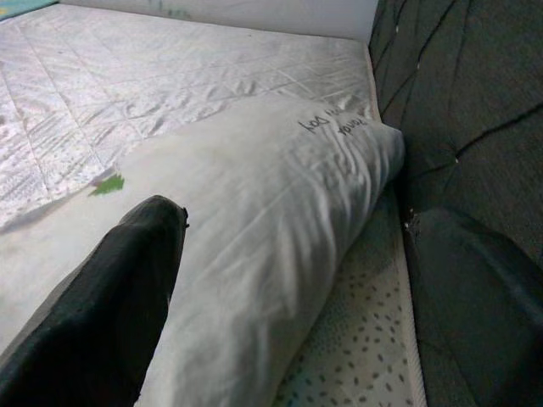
Can you estimate how far the pillow at (255, 195) is from the surface at (24, 221)? Roughly is fine.

267 millimeters

Give me the depth of the pillow at (255, 195). Roughly is fine.

369 millimeters

Would you say the surface at (39, 295) sits under 400 millimeters away from the camera? Reply YES or NO.

YES

Give the depth of the surface at (24, 221) relative to the camera. Roughly is fine.

393 millimeters

In three-dimensional space, how far apart are the surface at (295, 253) and the surface at (301, 246)? Roughly is fine.

13 millimeters

I want to know how far the surface at (489, 288) is from the camera. Roughly is fine.

70 millimeters

How far is the surface at (69, 54) from where the picture was taken? Roughly is fine.

994 millimeters

